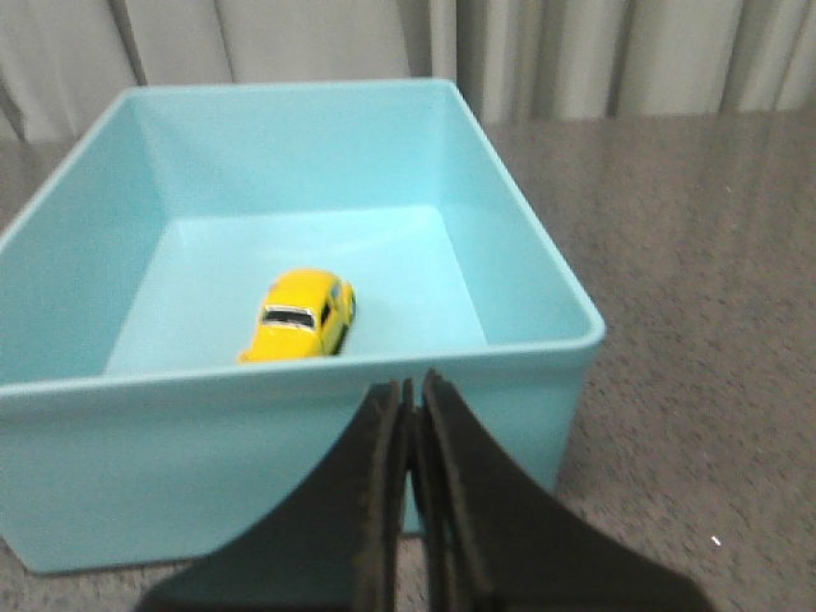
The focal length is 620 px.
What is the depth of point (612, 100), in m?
0.733
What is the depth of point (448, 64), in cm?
64.8
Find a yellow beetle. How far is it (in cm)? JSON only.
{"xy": [307, 311], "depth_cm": 33.3}
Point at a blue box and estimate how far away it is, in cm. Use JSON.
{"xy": [148, 445], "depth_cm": 21.4}
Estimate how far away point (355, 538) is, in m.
0.067
